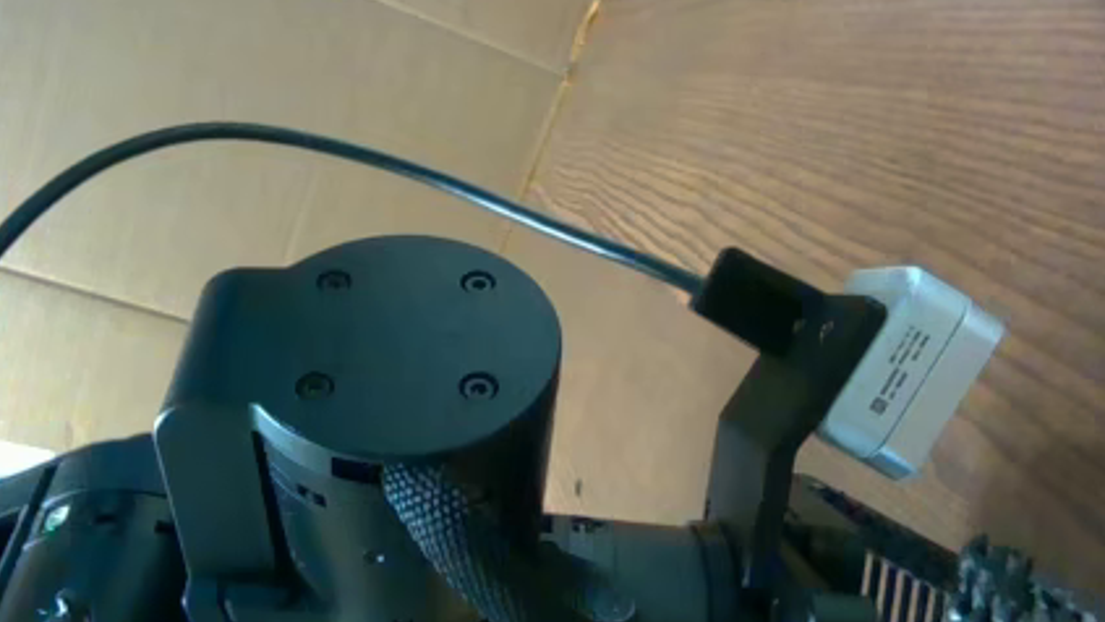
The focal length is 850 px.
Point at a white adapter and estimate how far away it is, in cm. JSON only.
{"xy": [936, 343], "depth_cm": 17.5}
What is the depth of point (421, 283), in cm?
15.8
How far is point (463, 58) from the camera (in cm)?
87.1
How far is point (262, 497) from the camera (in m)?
0.151
